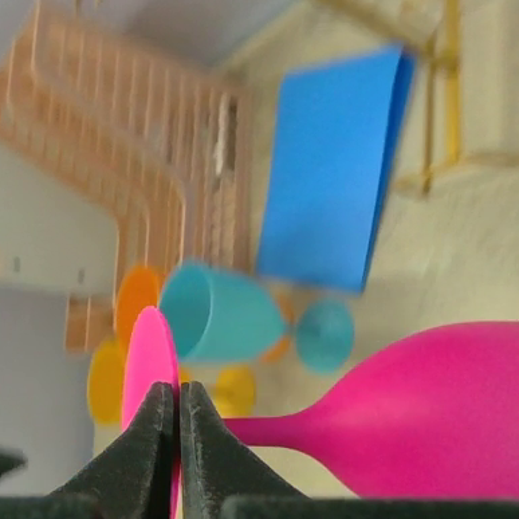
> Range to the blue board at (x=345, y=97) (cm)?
55.9 cm
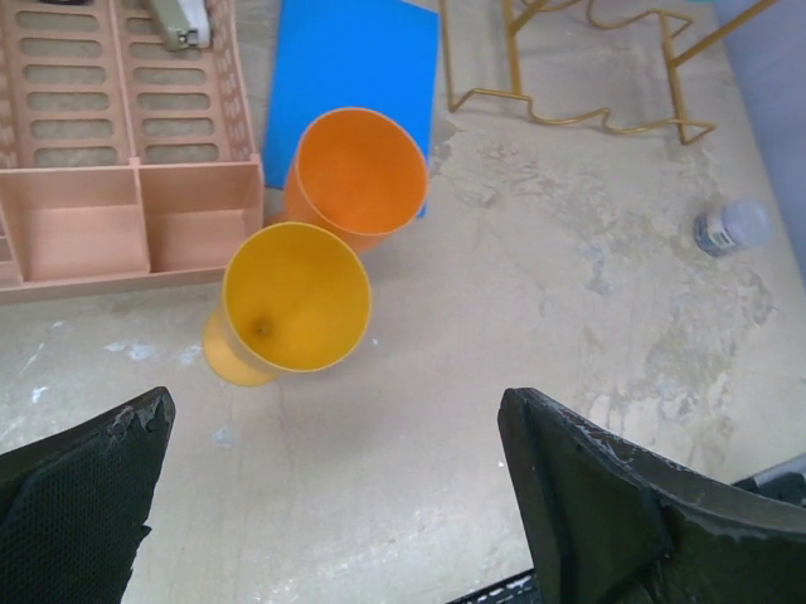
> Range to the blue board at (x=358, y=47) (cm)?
52.4 cm
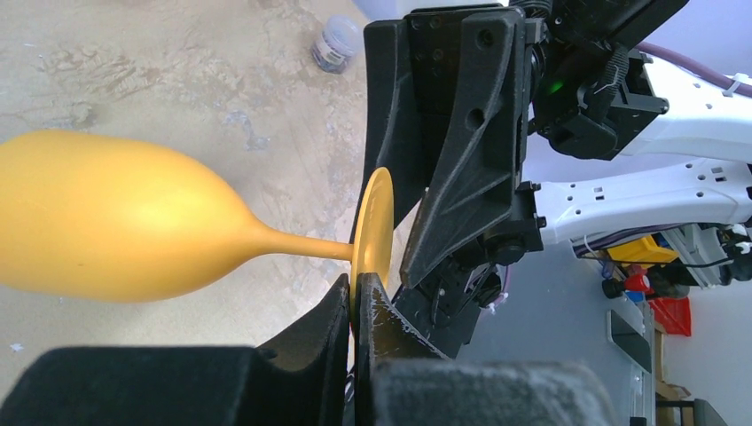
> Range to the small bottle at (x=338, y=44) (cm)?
51.5 cm
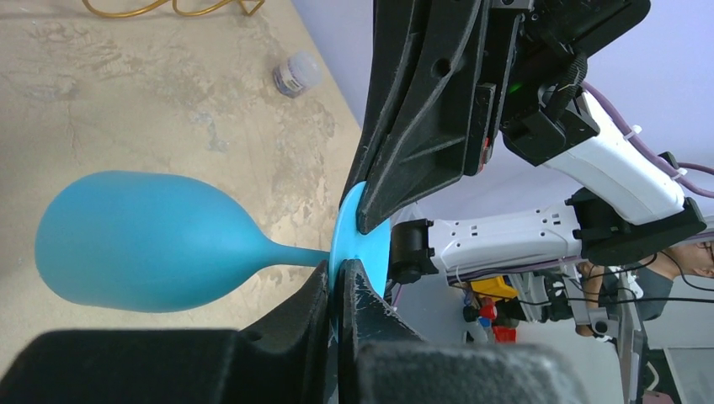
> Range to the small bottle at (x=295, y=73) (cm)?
57.1 cm
